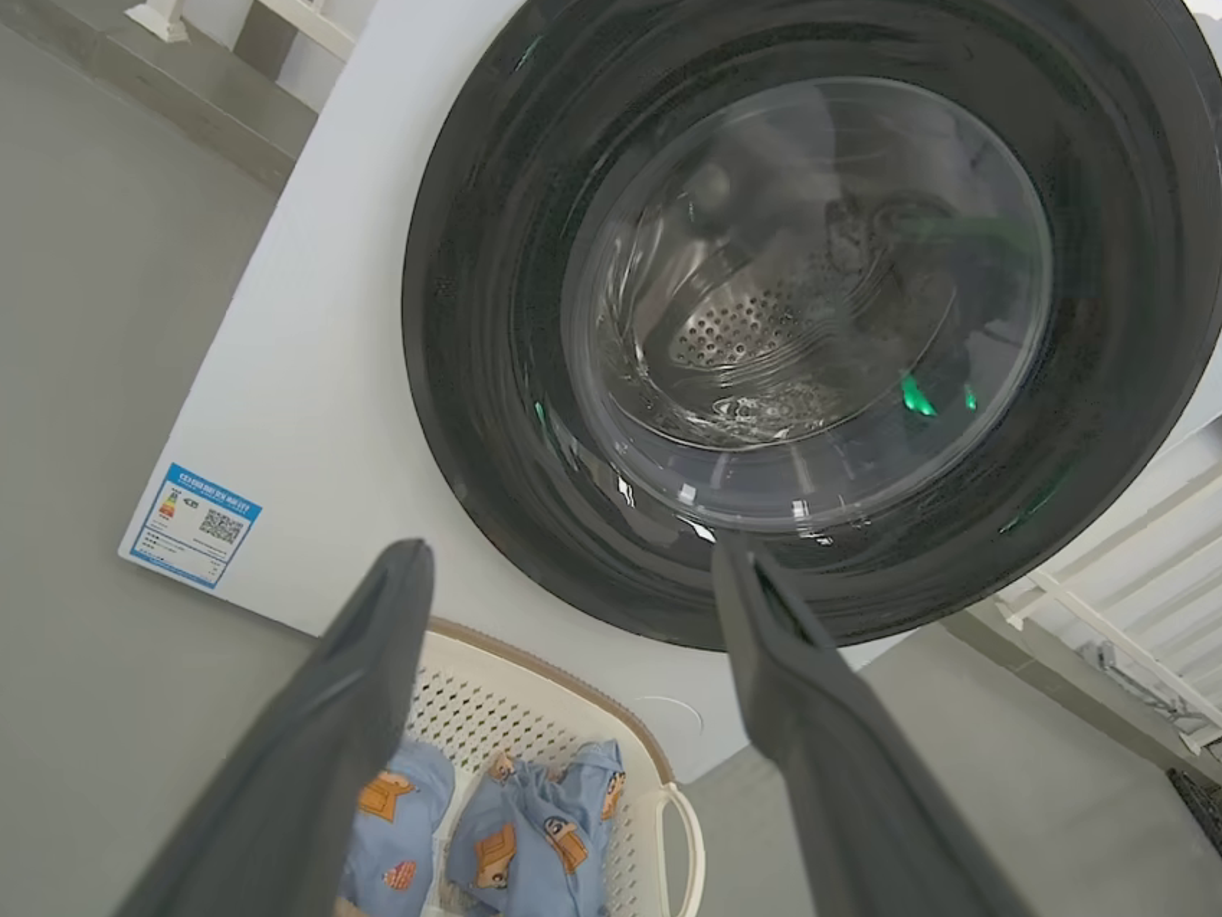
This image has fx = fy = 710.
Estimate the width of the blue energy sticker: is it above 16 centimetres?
no
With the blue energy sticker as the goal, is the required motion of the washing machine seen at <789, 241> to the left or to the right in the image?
left
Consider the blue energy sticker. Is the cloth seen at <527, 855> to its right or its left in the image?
right
